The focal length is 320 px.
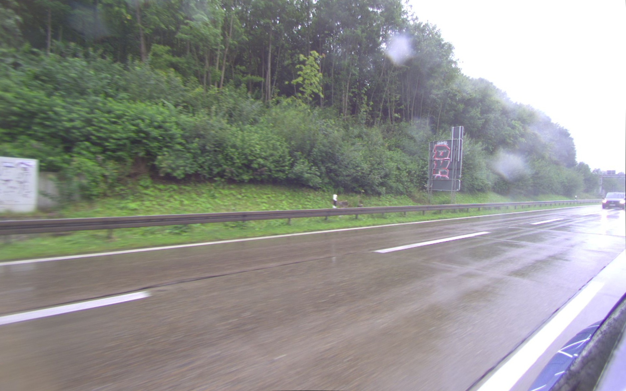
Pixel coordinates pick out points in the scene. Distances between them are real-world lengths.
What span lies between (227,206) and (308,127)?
793cm

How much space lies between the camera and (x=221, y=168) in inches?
612

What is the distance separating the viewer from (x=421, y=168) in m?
27.0

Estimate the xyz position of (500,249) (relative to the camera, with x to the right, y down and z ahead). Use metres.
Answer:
(5.01, 1.46, 8.45)

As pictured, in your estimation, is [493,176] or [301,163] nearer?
[301,163]

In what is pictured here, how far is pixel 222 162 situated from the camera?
1569 centimetres

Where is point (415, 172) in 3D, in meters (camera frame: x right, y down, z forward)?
(8.75, -1.50, 26.63)

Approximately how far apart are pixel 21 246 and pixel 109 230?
9.37 ft

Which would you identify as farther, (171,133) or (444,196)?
(444,196)

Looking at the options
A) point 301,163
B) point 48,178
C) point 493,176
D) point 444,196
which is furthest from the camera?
point 493,176

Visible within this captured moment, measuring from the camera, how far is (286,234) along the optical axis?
11029 millimetres

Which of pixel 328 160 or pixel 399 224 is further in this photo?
pixel 328 160

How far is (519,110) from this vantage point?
56.1 meters

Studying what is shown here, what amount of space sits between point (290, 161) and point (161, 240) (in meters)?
9.93

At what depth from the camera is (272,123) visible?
18.9 metres

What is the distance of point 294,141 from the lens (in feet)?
59.8

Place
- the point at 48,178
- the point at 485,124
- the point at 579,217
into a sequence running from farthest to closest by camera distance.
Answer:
the point at 485,124 > the point at 579,217 > the point at 48,178

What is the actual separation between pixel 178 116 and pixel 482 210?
70.4ft

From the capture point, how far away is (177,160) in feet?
46.4

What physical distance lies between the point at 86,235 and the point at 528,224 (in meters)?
17.9

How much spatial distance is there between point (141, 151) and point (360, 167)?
12.7 metres

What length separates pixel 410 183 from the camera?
84.8 ft

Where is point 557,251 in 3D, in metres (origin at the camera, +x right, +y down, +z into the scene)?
(6.31, 1.46, 8.22)
